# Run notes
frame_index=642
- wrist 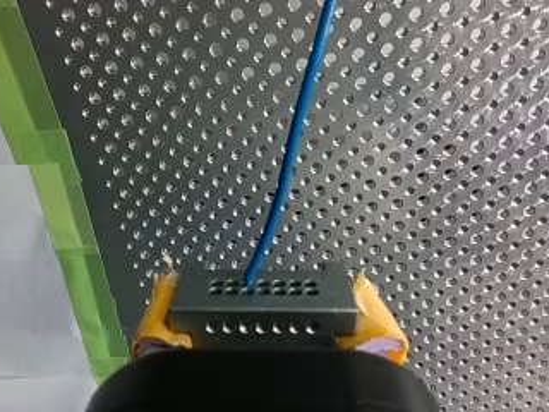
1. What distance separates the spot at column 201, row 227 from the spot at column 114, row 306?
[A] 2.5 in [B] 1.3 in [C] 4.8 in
[C] 4.8 in
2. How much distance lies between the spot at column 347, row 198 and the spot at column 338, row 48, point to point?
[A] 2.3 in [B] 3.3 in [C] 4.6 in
[C] 4.6 in
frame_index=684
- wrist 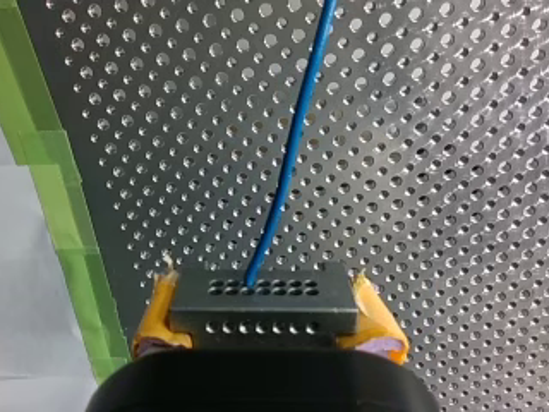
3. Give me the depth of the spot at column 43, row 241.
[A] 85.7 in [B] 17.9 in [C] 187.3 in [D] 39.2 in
[B] 17.9 in
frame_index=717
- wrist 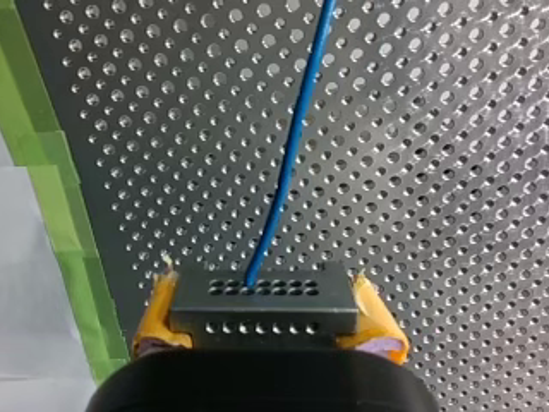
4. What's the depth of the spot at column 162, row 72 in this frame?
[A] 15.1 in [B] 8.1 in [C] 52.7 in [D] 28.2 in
[A] 15.1 in
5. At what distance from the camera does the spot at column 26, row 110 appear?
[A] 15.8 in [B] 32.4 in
[A] 15.8 in
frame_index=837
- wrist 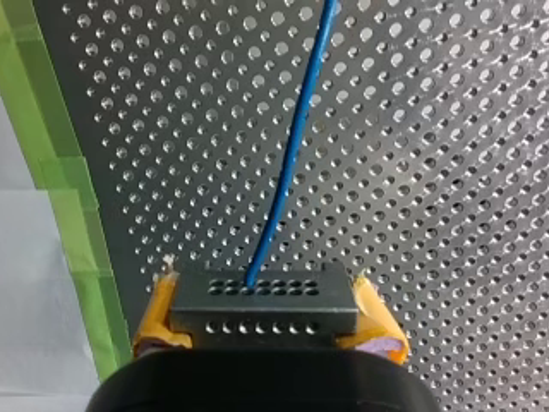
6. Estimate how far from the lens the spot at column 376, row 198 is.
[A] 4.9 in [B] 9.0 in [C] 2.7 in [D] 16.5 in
[D] 16.5 in
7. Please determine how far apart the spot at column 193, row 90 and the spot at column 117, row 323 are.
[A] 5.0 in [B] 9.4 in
[B] 9.4 in
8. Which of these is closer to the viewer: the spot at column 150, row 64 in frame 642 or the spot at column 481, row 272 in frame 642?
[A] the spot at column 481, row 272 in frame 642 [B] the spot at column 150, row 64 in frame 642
[B] the spot at column 150, row 64 in frame 642
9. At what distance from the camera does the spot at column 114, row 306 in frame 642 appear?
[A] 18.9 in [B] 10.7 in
[A] 18.9 in
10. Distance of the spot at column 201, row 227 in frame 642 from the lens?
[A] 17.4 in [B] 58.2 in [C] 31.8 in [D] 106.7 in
[A] 17.4 in
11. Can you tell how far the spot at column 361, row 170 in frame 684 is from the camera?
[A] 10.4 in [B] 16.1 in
[B] 16.1 in
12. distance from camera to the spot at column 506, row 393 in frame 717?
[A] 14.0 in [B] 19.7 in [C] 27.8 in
[B] 19.7 in
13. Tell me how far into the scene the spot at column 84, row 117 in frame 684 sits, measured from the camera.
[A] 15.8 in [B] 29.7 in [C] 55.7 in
[A] 15.8 in
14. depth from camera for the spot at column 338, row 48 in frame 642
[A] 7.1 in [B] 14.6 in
[B] 14.6 in
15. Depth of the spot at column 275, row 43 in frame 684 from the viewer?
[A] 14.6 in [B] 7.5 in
[A] 14.6 in
